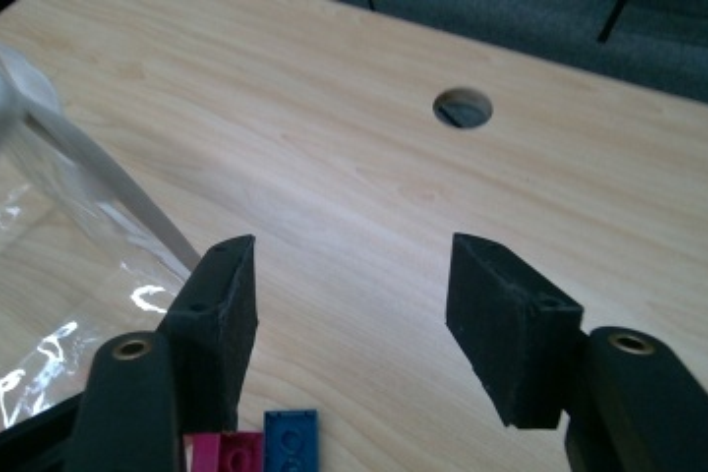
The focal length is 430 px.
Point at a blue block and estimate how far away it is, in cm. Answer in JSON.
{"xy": [292, 443], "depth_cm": 24.6}
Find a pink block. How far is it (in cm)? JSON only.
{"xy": [238, 453], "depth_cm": 24.0}
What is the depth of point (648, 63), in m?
1.214
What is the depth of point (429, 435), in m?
0.249
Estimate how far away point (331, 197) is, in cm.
33.6
